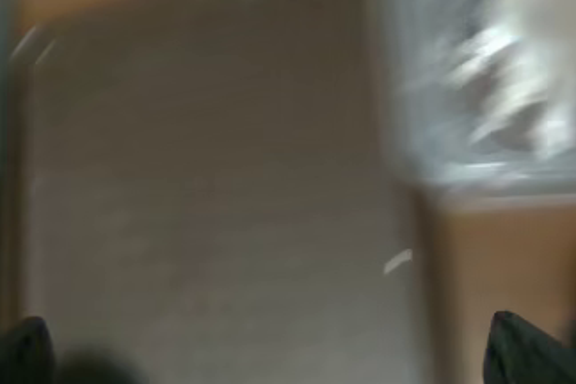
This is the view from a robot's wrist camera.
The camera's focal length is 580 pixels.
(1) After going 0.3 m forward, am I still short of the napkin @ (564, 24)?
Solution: No
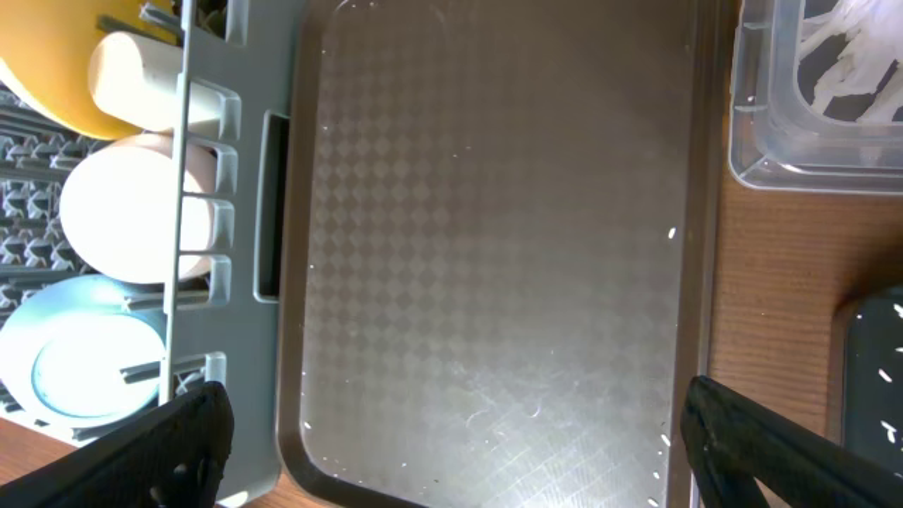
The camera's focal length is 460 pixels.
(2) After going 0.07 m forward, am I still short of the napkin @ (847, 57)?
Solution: Yes
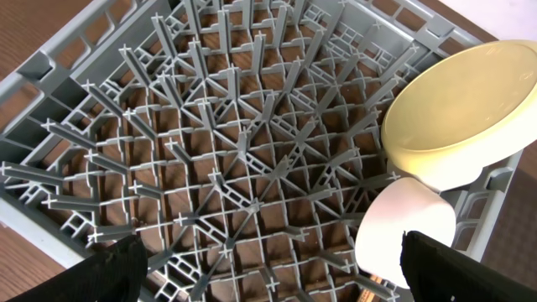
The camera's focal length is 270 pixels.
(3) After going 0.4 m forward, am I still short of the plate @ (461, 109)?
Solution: No
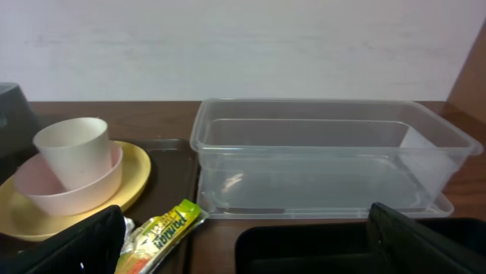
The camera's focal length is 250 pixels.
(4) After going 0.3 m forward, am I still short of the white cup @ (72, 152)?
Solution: No
